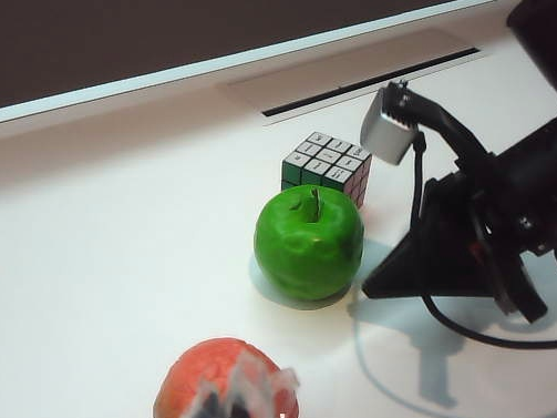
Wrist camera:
sensor-to-orange-red fruit near (198, 367) distance = 25 centimetres
sensor-to-point at (305, 1) distance = 67 centimetres
sensor-to-point at (339, 113) distance = 59 centimetres
